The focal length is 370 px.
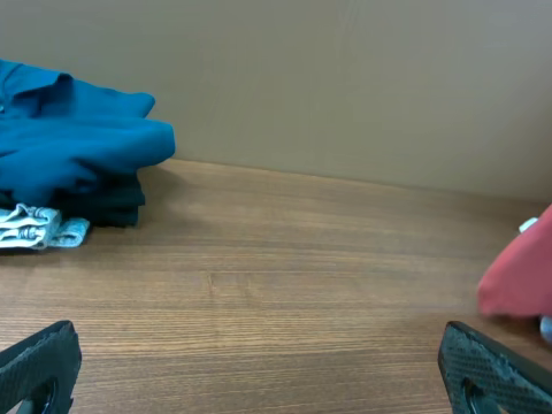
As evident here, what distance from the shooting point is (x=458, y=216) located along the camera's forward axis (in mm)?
687

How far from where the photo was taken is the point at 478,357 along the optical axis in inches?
3.16

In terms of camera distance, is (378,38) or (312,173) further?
(312,173)

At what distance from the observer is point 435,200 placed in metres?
0.73

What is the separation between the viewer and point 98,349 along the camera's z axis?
27.9 centimetres

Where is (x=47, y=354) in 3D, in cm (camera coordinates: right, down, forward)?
(-5.0, 3.3, 8.0)

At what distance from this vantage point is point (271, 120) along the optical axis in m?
0.61

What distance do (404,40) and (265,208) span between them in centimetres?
34.1

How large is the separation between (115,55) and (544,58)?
707mm

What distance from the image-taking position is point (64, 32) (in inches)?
18.75

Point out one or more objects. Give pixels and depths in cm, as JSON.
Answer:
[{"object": "blue collared shirt", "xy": [21, 127], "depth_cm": 35.4}]

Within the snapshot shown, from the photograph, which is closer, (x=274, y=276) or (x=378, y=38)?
(x=274, y=276)

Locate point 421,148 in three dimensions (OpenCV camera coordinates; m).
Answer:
(0.273, -0.109, 0.712)

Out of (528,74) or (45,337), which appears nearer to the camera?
(45,337)

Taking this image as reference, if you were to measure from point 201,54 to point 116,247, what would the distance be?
30.5 cm

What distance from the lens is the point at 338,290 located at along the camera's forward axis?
0.41 metres

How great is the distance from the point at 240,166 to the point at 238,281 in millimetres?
300

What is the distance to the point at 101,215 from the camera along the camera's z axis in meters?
0.39
